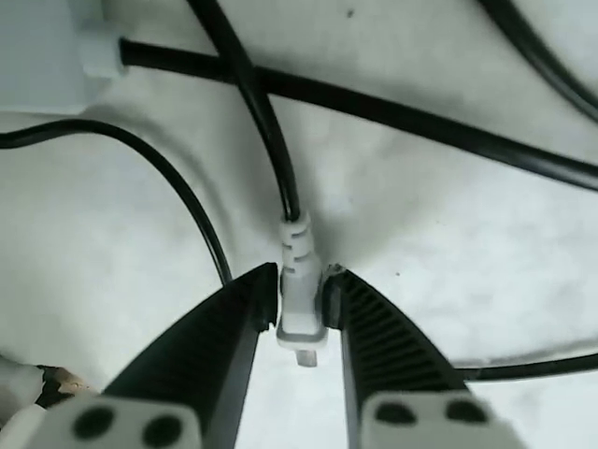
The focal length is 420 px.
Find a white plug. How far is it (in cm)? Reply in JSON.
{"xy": [302, 332], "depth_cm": 12.1}
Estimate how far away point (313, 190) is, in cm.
11.4
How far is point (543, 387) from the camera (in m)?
0.142
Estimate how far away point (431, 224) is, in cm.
11.3
